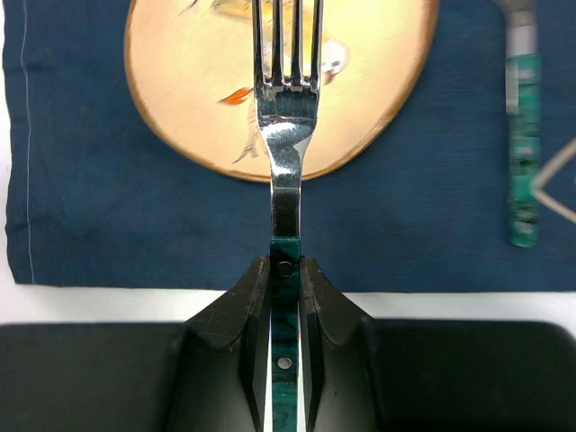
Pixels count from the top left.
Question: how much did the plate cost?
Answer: i can't tell the plate's price from a photo.

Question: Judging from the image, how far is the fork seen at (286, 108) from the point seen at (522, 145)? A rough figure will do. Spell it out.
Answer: Sixteen centimetres

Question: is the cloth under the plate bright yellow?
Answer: no, the cloth is dark blue.

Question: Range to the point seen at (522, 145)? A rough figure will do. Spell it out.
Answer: Twenty-one centimetres

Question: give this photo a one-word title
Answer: tableware

